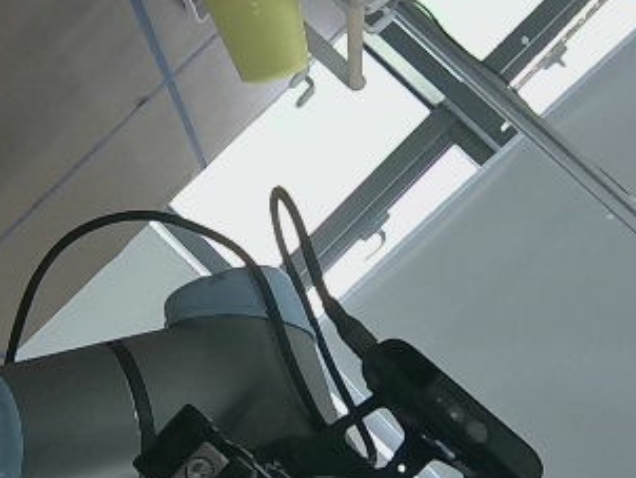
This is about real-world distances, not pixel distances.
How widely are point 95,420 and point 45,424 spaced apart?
2.6 cm

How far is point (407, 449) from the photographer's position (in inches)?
17.35

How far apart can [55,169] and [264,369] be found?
0.536 meters

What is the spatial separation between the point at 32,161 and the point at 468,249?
1.915 meters

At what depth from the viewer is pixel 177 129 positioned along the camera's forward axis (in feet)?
4.014

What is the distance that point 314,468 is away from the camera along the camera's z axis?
0.424m

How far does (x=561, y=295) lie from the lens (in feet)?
8.866

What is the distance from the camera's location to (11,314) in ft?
4.120

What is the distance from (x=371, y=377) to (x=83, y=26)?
0.504 metres

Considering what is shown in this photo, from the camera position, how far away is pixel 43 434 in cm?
48.5

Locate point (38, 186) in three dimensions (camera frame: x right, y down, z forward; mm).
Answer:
(-289, -55, 1008)

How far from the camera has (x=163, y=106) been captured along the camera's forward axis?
112.4cm

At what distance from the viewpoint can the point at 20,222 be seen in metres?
1.040

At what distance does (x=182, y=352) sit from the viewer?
544mm

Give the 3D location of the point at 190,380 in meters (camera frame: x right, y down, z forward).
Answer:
(-0.070, 0.078, 0.535)

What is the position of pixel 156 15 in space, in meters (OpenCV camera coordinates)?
(-0.152, -0.210, 0.923)
